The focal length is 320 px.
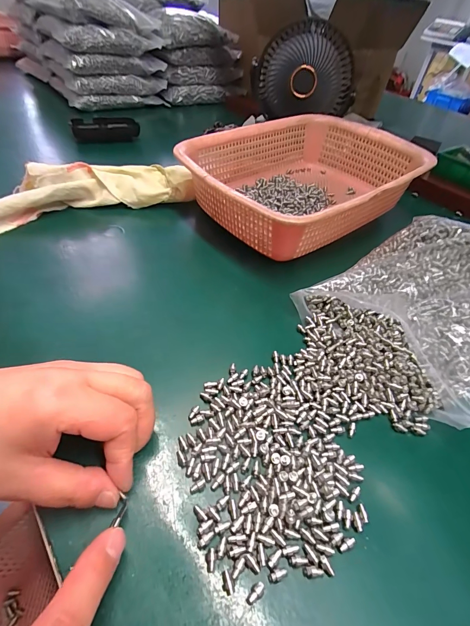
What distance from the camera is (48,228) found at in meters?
0.382

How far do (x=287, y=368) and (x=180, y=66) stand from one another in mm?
773

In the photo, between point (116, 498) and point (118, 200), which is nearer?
point (116, 498)

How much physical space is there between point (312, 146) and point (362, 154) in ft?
0.288

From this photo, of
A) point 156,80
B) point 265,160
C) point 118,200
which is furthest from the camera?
point 156,80

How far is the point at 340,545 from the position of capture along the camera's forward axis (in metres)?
0.180

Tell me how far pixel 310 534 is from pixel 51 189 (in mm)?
417

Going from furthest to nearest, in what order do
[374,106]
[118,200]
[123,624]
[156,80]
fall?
1. [374,106]
2. [156,80]
3. [118,200]
4. [123,624]

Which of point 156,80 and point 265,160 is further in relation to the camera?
point 156,80

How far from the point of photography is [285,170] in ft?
1.709

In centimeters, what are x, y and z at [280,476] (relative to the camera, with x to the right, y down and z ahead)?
(2.8, 10.1, 19.9)

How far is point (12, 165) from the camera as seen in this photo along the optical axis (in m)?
1.148

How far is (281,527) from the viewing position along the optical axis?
0.182 metres

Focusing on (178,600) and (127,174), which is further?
(127,174)

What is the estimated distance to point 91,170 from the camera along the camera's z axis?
393 millimetres

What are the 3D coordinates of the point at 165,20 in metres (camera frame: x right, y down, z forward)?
(-0.144, -0.603, 0.665)

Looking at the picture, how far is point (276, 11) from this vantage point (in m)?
0.599

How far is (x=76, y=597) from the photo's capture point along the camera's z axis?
0.130 m

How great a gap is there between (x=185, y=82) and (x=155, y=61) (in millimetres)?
80

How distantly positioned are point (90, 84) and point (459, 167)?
70.6cm

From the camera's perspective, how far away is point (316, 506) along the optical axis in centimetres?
19.2

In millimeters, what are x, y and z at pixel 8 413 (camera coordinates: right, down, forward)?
(-108, 48, 154)

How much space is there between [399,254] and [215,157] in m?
0.266
